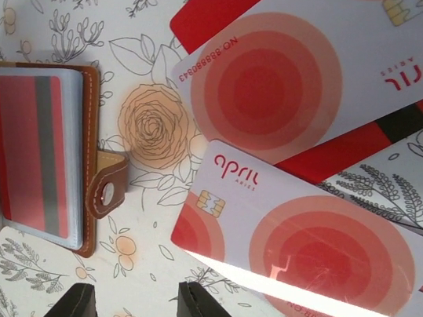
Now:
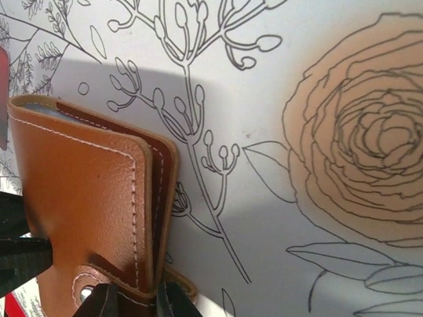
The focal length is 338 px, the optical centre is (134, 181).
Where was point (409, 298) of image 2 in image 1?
[170, 188]
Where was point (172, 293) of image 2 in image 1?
on the gripper
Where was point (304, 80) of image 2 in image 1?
[122, 108]
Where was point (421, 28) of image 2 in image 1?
[150, 89]
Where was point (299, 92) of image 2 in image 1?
[121, 113]
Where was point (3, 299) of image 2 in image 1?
out of view
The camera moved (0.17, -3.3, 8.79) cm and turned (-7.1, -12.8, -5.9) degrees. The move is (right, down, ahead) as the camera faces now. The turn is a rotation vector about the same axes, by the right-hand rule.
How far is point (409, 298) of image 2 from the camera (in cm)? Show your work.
Match in image 1: (170, 188)
Lens distortion: small
Without the rotation = (170, 188) rotated by (7.1, 12.8, 5.9) degrees = (251, 153)
Shift in x = 251 − 409 = -158 px
Pixels from centre = 251 − 134 = 117 px
Depth = (focal length × move right − pixels from centre × move ahead) ÷ shift = (338 × 0.17 − 117 × 8.79) ÷ (-158) = (57.46 − 1028.43) ÷ (-158) = -970.97 ÷ (-158) = 6.1 cm
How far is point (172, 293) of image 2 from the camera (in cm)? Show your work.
Match in image 1: it moves with the camera, so can't triangulate
Estimated depth ≈ 8.2 cm
